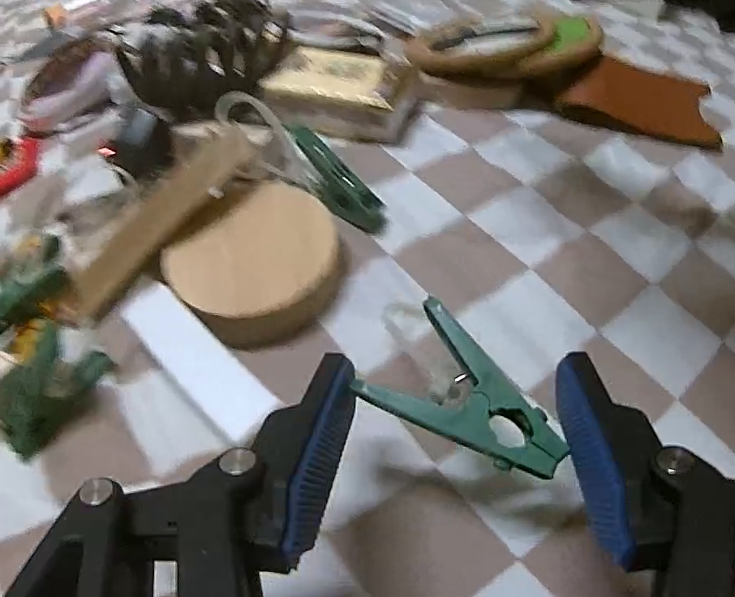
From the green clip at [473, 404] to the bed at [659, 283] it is 12.2cm.
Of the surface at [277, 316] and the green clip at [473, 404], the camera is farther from the surface at [277, 316].
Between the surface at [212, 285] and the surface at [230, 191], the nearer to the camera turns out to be the surface at [212, 285].
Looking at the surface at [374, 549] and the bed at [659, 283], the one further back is the bed at [659, 283].
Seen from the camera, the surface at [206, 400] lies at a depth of 14.1cm.
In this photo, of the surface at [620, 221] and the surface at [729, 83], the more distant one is the surface at [729, 83].
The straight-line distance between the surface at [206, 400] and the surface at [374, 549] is 6.4cm.
